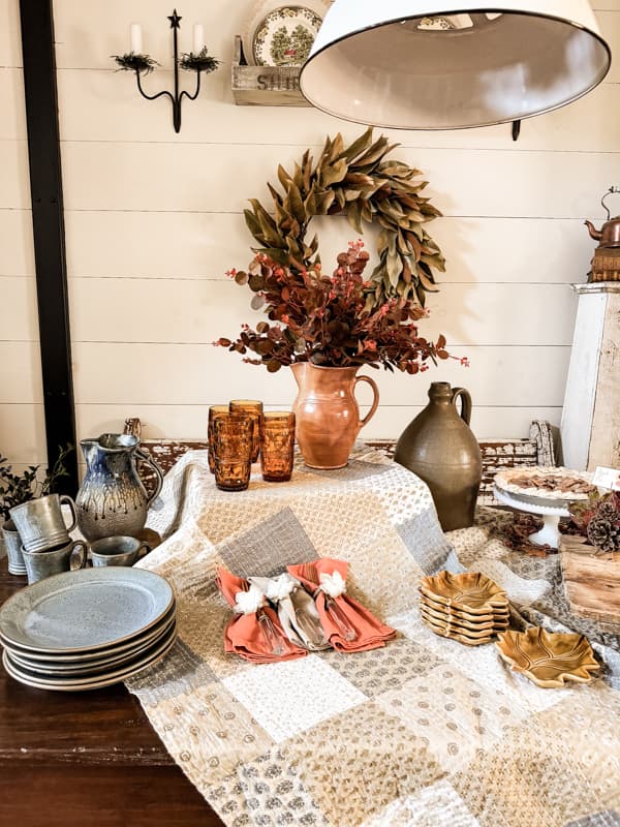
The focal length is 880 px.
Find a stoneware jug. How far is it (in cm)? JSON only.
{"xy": [444, 454], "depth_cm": 173.7}
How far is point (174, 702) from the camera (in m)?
1.258
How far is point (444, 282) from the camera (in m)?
2.663
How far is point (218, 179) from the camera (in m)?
2.576
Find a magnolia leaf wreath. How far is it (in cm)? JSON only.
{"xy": [360, 203], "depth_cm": 251.8}
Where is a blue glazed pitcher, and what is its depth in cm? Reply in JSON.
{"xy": [114, 487], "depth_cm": 158.4}
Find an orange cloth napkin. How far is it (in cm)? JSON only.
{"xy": [340, 607], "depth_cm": 146.6}
